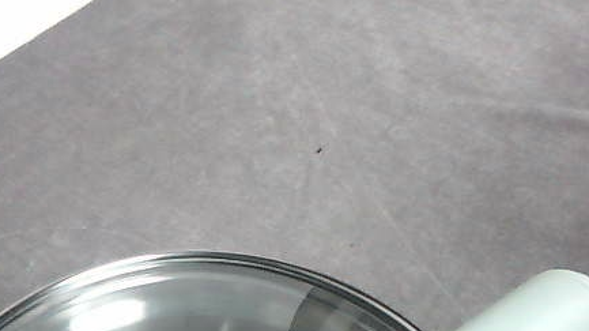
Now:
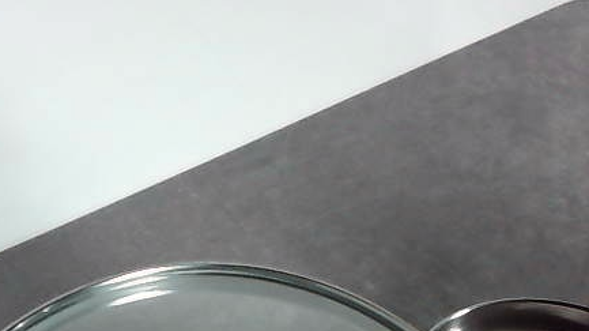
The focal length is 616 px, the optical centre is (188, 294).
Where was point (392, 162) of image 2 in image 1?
[64, 121]
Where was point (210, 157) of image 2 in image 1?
out of view
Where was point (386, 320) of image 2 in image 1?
moved
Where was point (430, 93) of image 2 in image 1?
[107, 28]
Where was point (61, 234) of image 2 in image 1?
out of view
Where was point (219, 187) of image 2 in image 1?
out of view
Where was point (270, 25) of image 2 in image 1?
out of view
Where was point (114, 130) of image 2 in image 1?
out of view
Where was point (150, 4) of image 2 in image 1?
out of view
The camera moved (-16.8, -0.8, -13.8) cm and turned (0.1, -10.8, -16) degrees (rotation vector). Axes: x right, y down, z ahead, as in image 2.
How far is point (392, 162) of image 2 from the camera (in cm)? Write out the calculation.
Match in image 1: (64, 121)
Lens distortion: small
Without the rotation = (64, 121) rotated by (-0.1, 10.8, 16) degrees = (232, 113)
Shift in x = 232 - 392 = -160 px
Pixels from centre = 232 - 188 = 44 px
Depth = (focal length * move right - pixels from centre * move ahead) / shift = (616 * (-16.8) - 44 * (-13.8)) / (-160) = (-10348.8 - (-607.2)) / (-160) = -9741.6 / (-160) = 60.9 cm
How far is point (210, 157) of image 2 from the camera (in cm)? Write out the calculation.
Match in image 1: out of view, so can't triangulate
Estimated depth: about 63.9 cm
